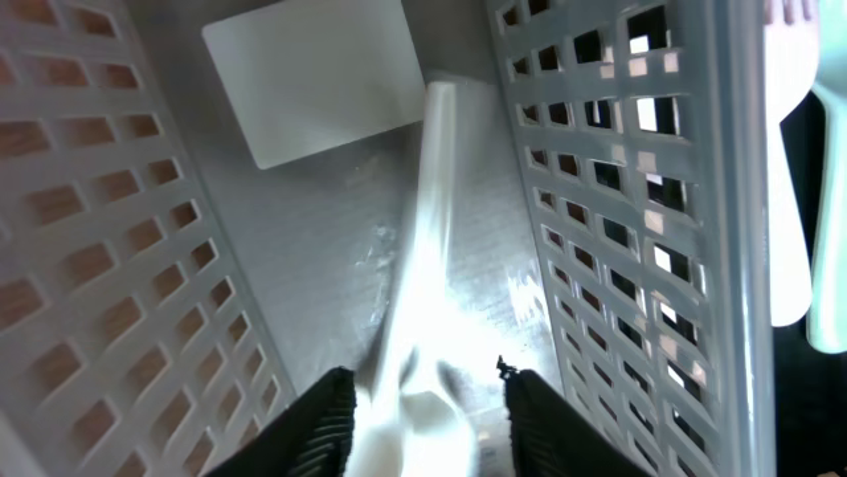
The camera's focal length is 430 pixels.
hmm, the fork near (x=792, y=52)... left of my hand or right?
right

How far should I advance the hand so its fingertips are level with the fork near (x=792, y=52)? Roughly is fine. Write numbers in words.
seven centimetres

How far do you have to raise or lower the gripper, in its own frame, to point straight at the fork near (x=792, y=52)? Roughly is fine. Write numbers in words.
seven centimetres up

